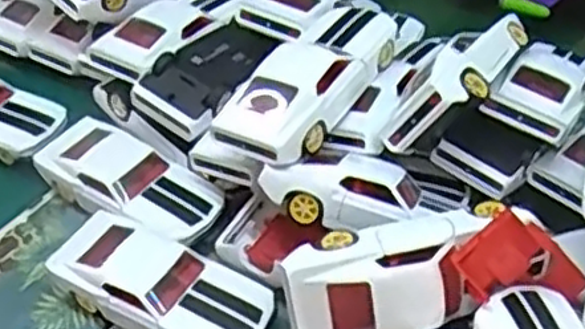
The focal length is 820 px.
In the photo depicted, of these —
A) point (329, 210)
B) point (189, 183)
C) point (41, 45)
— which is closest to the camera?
point (329, 210)

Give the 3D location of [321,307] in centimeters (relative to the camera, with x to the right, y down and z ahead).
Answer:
(1.4, 6.8, 38.7)

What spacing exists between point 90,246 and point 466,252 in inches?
8.75

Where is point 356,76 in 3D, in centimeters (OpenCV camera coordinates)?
(3.7, -5.1, 47.0)

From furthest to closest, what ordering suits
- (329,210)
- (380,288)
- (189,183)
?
(189,183), (329,210), (380,288)

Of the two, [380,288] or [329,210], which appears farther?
[329,210]

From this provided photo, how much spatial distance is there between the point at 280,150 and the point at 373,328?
0.105 m

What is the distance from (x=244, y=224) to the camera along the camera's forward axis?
0.483 m

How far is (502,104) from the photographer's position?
461mm

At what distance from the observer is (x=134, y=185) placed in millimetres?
507

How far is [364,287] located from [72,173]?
0.758 feet

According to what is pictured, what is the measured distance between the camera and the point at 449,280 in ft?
1.291

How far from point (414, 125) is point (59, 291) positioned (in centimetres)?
22.9

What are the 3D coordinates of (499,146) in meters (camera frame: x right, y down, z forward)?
(0.119, -0.010, 0.467)

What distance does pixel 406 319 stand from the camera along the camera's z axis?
1.283ft

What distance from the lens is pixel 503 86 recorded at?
465 mm

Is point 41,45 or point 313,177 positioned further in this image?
point 41,45

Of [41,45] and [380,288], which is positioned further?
[41,45]

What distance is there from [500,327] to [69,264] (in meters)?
0.242

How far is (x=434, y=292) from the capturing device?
38.5 centimetres

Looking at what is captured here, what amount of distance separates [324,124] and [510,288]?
0.136 m

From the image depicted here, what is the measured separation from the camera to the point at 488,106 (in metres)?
0.465

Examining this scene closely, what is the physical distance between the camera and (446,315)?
39.9cm
